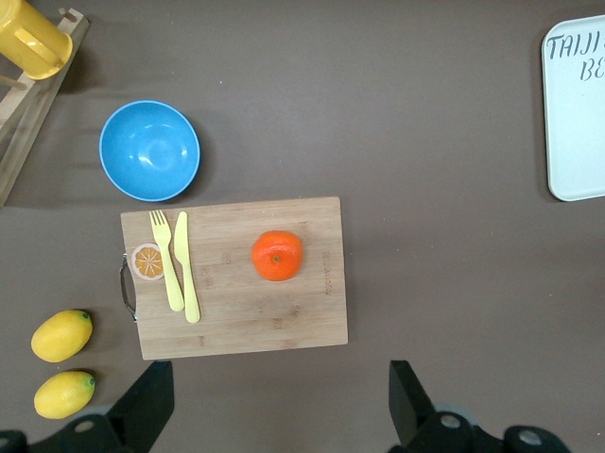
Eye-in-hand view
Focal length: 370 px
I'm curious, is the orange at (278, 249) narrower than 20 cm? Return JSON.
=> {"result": true}
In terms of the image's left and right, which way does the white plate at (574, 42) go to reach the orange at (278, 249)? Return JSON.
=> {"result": "left"}
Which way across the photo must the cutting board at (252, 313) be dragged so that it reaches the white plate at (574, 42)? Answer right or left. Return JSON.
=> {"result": "right"}
